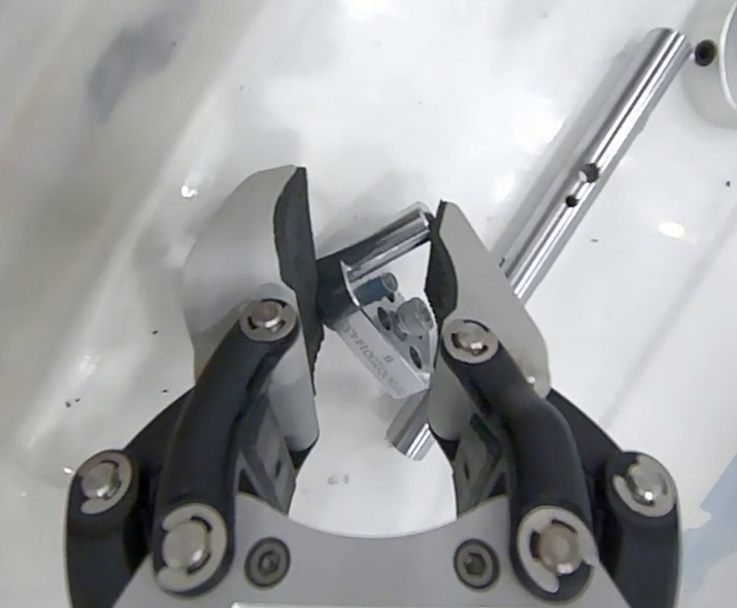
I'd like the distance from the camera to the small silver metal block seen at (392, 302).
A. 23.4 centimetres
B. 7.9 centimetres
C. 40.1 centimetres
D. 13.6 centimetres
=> D
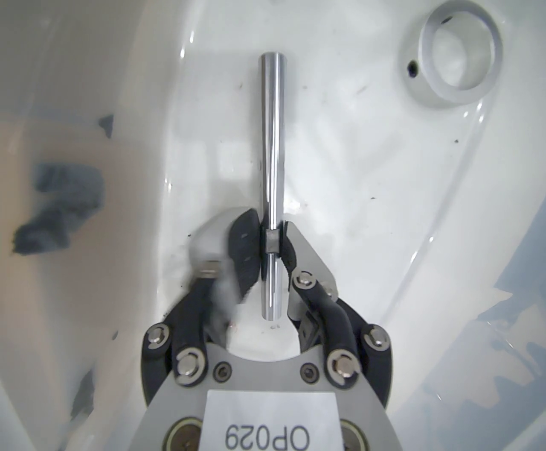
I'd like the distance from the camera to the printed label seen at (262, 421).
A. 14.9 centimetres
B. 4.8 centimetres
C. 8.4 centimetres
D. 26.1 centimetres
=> B
